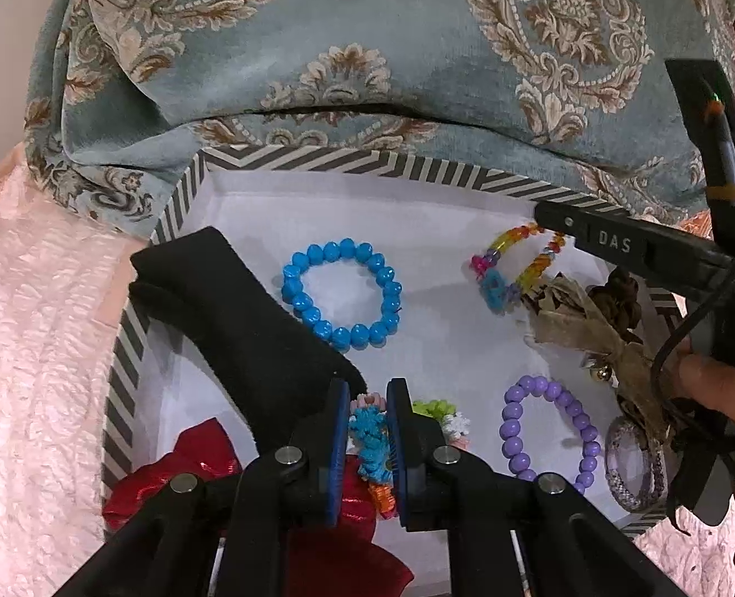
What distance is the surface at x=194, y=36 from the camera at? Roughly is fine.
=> Roughly 16 centimeters
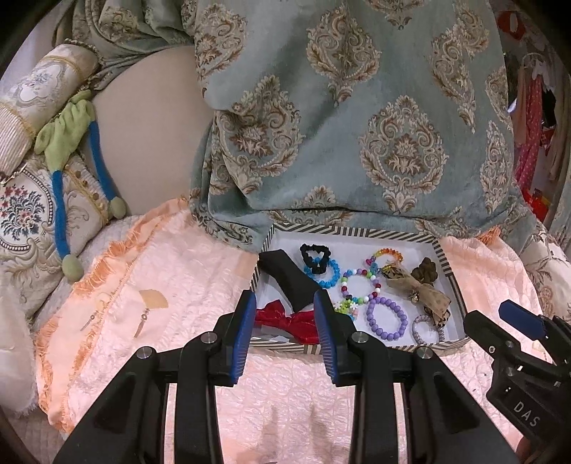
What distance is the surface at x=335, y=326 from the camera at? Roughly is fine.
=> Roughly 9 centimeters
